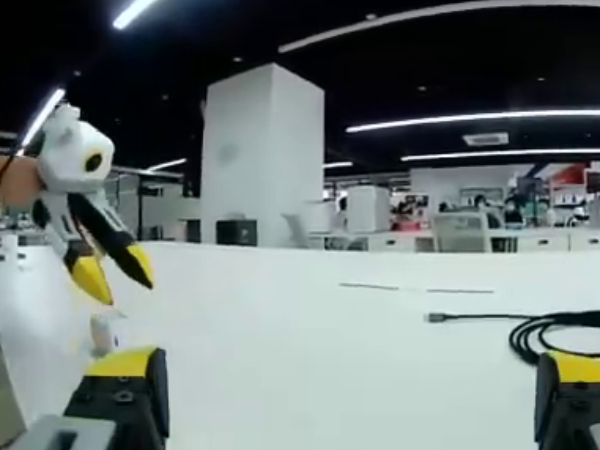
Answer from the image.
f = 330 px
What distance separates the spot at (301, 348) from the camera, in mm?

I'd estimate 324 mm.

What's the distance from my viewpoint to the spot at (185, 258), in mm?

It's 1103 mm away.

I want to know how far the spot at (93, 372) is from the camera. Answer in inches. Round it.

Somewhere near 3 in.

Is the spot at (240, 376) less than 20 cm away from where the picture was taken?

no

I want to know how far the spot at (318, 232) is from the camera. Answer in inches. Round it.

Looks like 121 in.

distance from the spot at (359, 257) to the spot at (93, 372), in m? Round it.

Estimated: 1.04 m.

